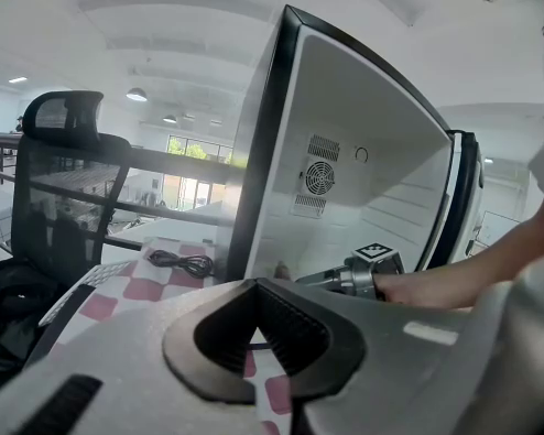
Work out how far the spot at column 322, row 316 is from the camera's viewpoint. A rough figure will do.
7 cm
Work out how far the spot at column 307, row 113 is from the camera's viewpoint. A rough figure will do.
31 cm
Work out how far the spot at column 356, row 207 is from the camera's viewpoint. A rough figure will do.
47 cm
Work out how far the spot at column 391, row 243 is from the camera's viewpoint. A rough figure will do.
38 cm
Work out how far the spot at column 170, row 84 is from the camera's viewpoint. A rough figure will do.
265 cm
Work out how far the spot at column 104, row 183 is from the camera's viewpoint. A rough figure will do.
34 cm
